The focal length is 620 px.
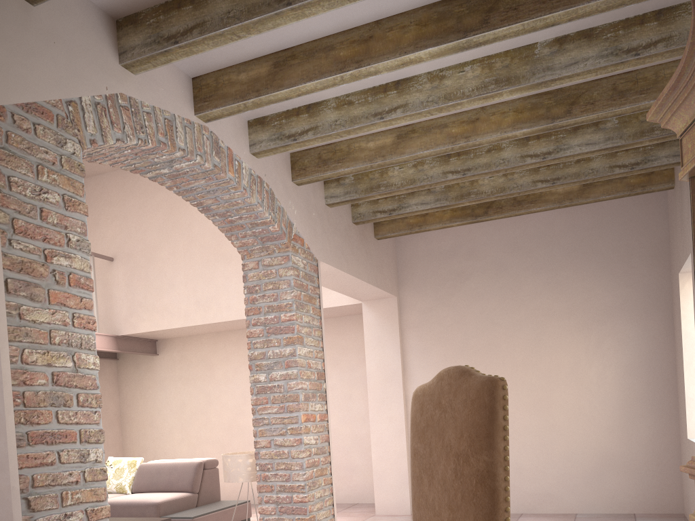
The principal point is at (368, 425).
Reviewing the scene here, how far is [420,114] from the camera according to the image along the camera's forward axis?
339 cm

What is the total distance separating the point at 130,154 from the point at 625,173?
11.2ft

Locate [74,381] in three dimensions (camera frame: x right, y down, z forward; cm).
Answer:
(-116, -17, 242)

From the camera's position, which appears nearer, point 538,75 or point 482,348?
point 538,75

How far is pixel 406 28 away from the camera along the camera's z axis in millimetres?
2806

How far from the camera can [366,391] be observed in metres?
7.25

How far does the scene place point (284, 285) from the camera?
421 cm

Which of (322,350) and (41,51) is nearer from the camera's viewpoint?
(41,51)

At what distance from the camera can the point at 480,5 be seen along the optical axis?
268cm

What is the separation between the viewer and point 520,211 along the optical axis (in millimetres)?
5246

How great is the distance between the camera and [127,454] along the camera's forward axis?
28.2ft

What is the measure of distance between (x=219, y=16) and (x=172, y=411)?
6.27 m

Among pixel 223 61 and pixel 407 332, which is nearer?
pixel 223 61

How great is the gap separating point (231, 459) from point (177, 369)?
416 centimetres

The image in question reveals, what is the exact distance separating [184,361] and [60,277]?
233 inches

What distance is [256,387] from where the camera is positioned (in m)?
4.32

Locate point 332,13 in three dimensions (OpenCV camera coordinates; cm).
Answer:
(-16, -186, 279)

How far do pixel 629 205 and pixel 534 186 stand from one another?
4.52ft

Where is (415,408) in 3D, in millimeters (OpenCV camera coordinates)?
(177, -61, 2336)

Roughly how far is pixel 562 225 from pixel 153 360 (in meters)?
5.49

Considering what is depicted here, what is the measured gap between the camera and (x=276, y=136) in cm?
367

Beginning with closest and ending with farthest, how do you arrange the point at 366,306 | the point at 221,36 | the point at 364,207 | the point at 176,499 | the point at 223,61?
the point at 221,36 → the point at 223,61 → the point at 364,207 → the point at 176,499 → the point at 366,306

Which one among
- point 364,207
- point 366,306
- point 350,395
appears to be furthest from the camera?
point 350,395
